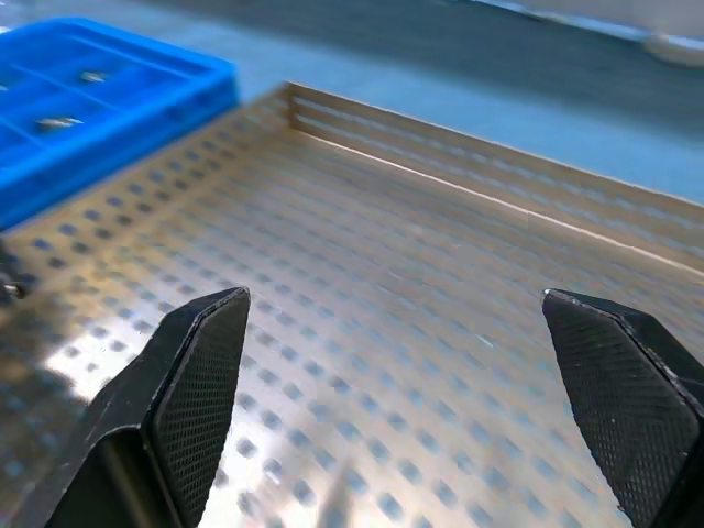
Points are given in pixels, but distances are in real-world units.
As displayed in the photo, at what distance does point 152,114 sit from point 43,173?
0.070m

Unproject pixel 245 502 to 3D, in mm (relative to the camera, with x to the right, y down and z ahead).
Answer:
(-38, 92, 165)

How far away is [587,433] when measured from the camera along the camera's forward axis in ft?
0.267

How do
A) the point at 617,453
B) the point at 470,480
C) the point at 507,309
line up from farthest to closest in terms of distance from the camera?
the point at 507,309
the point at 470,480
the point at 617,453

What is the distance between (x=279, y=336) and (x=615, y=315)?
6.44 inches

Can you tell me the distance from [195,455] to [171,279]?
0.636ft

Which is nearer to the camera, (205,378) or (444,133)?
(205,378)

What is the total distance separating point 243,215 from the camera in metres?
0.282

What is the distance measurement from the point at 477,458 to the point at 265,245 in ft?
0.532

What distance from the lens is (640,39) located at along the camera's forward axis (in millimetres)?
449

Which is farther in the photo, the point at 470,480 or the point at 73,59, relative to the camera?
the point at 73,59

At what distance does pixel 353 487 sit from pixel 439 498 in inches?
1.30

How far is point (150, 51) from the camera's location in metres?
0.353

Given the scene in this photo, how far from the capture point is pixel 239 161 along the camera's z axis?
31.4 centimetres

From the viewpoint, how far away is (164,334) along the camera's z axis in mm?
73

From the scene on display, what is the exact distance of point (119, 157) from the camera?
0.843 ft

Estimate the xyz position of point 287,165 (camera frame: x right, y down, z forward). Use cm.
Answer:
(-4.2, -7.3, 31.8)

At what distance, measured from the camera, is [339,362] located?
0.674 ft

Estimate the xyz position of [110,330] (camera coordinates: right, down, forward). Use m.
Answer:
(-0.121, 0.034, 0.222)

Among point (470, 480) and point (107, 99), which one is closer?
point (470, 480)

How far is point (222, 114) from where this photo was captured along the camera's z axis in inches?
12.03

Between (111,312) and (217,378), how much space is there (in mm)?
182

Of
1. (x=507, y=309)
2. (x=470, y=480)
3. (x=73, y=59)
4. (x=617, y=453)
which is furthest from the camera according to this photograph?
(x=73, y=59)
